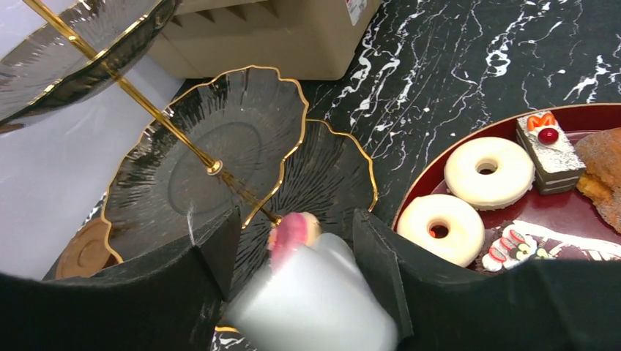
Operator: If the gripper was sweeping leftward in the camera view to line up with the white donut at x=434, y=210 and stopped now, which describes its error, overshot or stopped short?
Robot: overshot
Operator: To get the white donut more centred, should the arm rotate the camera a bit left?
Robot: no
